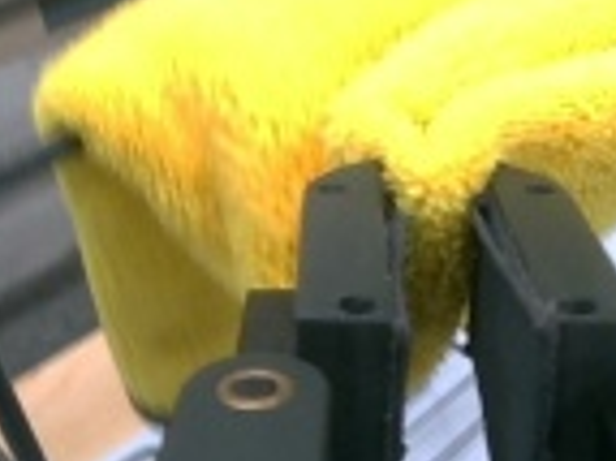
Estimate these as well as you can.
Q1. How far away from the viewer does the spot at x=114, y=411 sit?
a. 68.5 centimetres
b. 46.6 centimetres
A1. b. 46.6 centimetres

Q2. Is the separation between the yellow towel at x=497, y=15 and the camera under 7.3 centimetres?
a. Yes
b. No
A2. b. No

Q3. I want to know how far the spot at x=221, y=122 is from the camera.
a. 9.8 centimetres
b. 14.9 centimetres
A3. b. 14.9 centimetres

